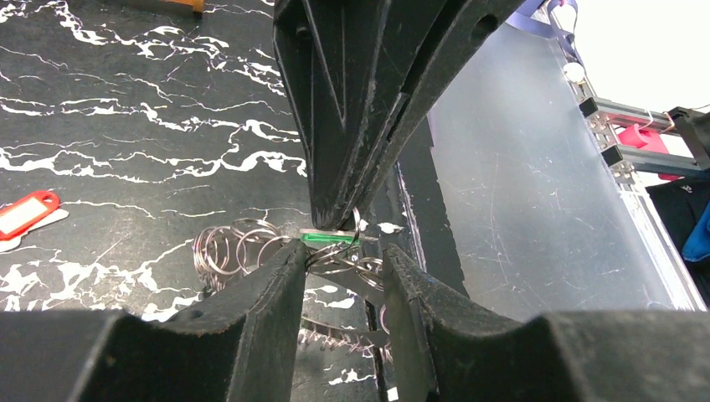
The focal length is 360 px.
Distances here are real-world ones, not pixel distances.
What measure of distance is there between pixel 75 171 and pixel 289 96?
26.7 centimetres

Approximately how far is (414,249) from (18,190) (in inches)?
14.08

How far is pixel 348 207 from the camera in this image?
0.409 ft

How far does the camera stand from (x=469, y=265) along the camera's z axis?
420 millimetres

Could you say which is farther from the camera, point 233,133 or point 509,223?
point 509,223

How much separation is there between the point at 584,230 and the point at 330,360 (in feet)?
1.434

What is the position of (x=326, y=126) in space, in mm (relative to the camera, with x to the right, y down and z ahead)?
(-8, -27, 127)

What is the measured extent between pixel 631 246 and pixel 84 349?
0.712m

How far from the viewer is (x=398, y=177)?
437 millimetres

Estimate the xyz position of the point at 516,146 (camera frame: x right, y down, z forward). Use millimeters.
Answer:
(258, -90, 554)

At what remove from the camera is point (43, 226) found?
0.277 metres

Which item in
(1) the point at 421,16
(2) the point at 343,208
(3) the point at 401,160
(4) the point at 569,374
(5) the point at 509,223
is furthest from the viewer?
(5) the point at 509,223

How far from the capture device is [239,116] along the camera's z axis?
1.270 ft

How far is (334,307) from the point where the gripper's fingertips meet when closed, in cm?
20.5

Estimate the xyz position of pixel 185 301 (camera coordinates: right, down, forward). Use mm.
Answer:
(-132, 78, 293)

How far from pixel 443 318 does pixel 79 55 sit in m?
0.427

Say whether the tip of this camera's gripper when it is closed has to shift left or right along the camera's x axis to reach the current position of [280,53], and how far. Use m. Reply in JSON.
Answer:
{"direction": "left", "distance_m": 0.022}

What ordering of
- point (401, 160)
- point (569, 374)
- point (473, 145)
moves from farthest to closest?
point (473, 145) → point (401, 160) → point (569, 374)

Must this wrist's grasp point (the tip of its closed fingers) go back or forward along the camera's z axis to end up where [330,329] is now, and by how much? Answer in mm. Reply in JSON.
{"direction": "forward", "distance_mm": 174}

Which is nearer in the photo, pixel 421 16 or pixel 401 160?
pixel 421 16

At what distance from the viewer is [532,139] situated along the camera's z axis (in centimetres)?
58.0

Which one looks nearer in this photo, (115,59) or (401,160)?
(115,59)

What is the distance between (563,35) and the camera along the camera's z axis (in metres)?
0.758

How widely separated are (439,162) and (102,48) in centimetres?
39.6

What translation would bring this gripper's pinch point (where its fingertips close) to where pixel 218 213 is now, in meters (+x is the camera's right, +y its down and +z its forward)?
(-0.118, -0.009, 0.184)

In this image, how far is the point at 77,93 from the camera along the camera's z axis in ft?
1.085

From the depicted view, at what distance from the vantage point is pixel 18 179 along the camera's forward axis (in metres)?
0.284
